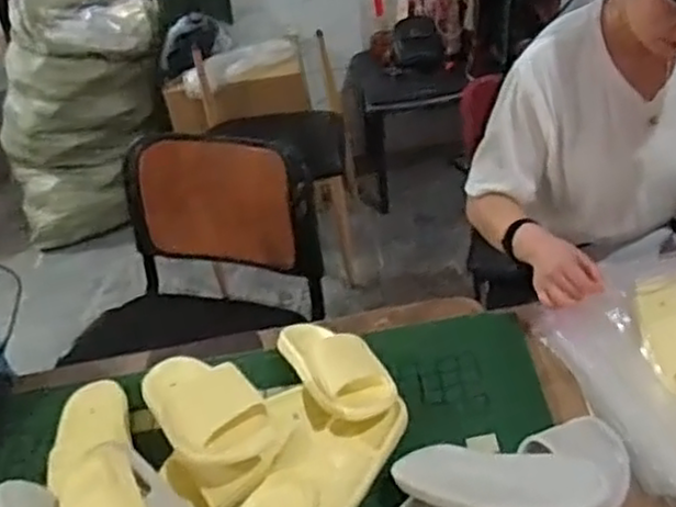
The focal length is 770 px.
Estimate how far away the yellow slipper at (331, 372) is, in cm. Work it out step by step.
Edge pixels: (299, 324), (371, 419)
Actual size across the line of sight ≈ 15.3 cm
Size in the image = sqrt((371 - 299)^2 + (419 - 324)^2) = 119 px
Depth = focal length * actual size / size in the image = 770 * 15.3 / 119 = 99.0 cm
